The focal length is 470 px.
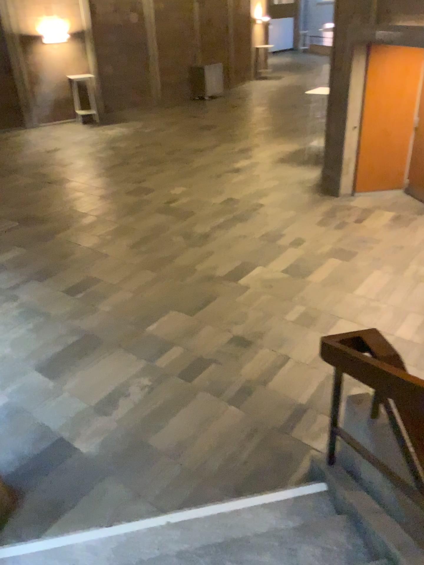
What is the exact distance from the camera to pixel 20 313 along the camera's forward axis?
181 inches

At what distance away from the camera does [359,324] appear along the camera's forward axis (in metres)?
4.16

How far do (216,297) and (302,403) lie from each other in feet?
5.20

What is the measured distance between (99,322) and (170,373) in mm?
1039

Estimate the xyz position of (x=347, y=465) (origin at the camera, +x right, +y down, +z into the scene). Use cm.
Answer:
(75, 105, 260)

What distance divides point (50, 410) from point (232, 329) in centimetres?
165

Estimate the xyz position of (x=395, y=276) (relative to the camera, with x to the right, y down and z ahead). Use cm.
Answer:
(189, 0, 480)

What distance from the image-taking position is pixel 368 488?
2395 mm

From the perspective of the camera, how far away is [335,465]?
2.63 m

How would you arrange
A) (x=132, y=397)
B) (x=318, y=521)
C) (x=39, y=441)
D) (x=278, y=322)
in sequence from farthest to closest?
(x=278, y=322), (x=132, y=397), (x=39, y=441), (x=318, y=521)

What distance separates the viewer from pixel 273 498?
2547mm

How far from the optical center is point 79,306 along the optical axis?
464cm

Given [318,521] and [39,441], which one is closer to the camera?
[318,521]

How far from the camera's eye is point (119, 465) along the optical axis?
9.73 ft

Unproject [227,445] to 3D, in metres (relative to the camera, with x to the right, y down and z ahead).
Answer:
(0.11, 1.11, 3.07)

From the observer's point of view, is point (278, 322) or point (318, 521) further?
point (278, 322)

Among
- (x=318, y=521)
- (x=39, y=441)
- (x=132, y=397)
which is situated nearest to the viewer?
(x=318, y=521)

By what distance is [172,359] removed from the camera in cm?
388

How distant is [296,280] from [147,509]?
282cm

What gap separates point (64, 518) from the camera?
264 cm

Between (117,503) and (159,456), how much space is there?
1.29 feet

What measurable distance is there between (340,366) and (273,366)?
1.63 m
